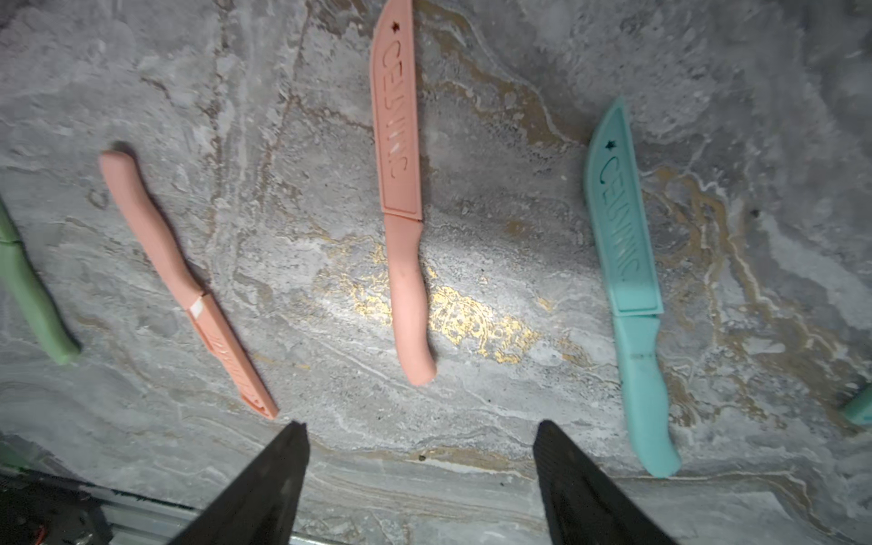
Question: Seen from the wrist camera, if the mint-green knife seen at (613, 194) were carried over to a box held by the gripper, which way would the mint-green knife seen at (613, 194) move, right or left?
A: right
B: left
Answer: B

Question: Which way would you flick the salmon-pink knife seen at (392, 61), left or right from the camera's view, to widen its gap to the mint-green knife seen at (613, 194)?
A: left
B: right
Answer: A

Question: Suppose the image is rotated 180 degrees. Which of the mint-green knife seen at (613, 194) or the salmon-pink knife seen at (392, 61) would end up nearer the bottom edge?
A: the mint-green knife
B: the salmon-pink knife
Answer: B

Question: If you swept your eyes down from the top edge of the picture, which of the mint-green knife seen at (613, 194) or the salmon-pink knife seen at (392, 61) would you come to first?
A: the salmon-pink knife
B: the mint-green knife
Answer: A

